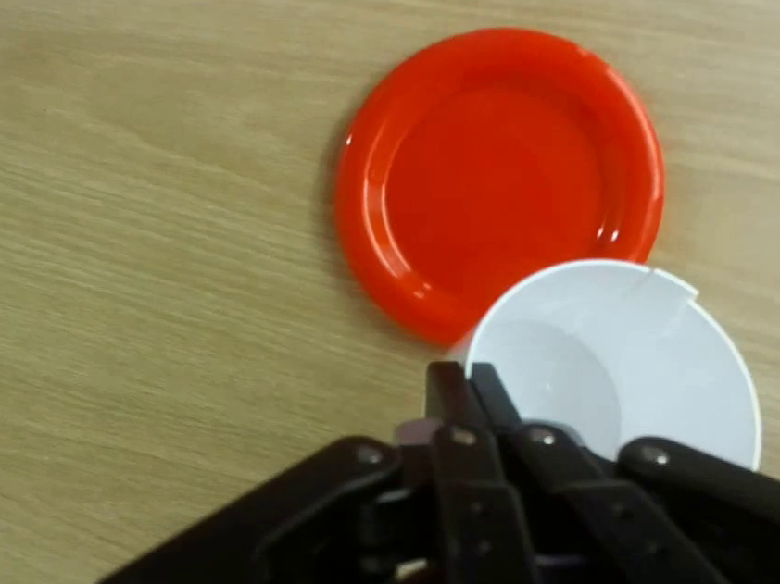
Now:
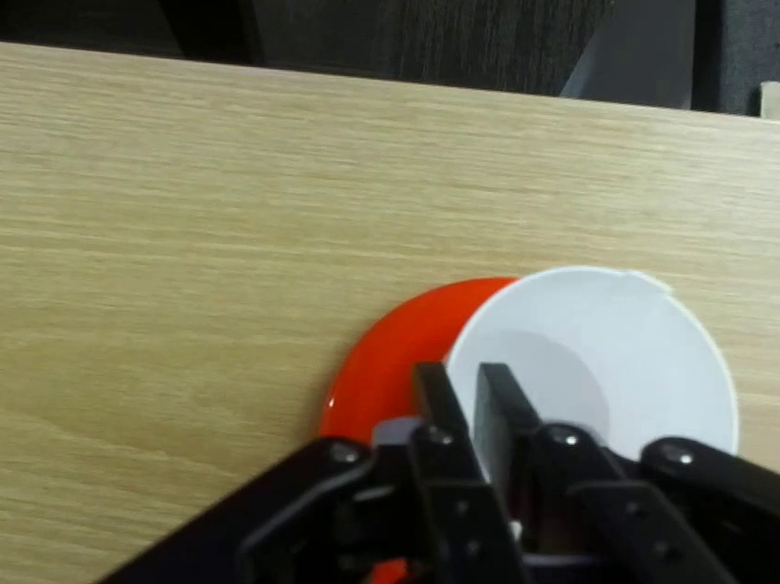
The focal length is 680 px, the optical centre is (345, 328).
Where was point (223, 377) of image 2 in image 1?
[271, 105]
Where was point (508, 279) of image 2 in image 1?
[527, 31]
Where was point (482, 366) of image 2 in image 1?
moved
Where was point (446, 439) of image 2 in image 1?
on the gripper
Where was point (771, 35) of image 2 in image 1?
out of view
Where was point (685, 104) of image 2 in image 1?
out of view
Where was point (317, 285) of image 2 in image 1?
[357, 28]
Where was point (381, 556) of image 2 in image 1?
on the gripper
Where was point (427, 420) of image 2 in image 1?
on the gripper
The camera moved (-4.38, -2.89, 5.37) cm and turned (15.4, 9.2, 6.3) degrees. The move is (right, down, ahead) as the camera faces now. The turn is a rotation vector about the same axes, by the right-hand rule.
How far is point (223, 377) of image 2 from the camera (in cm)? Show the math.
Match in image 1: (271, 105)
Lens distortion: small
Without the rotation = (271, 105) rotated by (-15.4, -9.2, -6.3) degrees = (150, 306)
Disparity in x = 150 - 223 = -73 px
Pixels from centre = 150 - 345 = -195 px
Depth = (focal length * move right - pixels from centre * move ahead) / disparity = (680 * (-4.38) - (-195) * 5.37) / (-73) = (-2978.4 - (-1047.15)) / (-73) = -1931.25 / (-73) = 26.5 cm
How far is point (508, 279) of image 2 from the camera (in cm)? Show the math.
Match in image 1: (527, 31)
Lens distortion: small
Without the rotation = (527, 31) rotated by (-15.4, -9.2, -6.3) degrees = (384, 224)
Disparity in x = 384 - 508 = -124 px
Pixels from centre = 384 - 345 = 39 px
Depth = (focal length * move right - pixels from centre * move ahead) / disparity = (680 * (-4.38) - 39 * 5.37) / (-124) = (-2978.4 - 209.43) / (-124) = -3187.83 / (-124) = 25.7 cm
